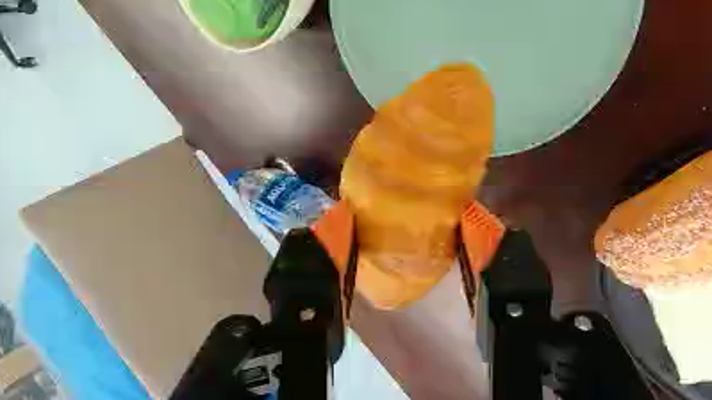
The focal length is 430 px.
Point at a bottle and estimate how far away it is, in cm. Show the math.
Pixel: (288, 204)
Opposite edges: (257, 213), (295, 176)
Size in the image = √((295 - 257)² + (213 - 176)²) = 53 px
True size ≈ 5.6 cm
Distance = focal length × true size / size in the image = 430 × 5.6 / 53 = 45.4 cm
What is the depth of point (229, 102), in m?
0.517
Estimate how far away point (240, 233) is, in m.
0.837
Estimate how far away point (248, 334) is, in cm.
12.5
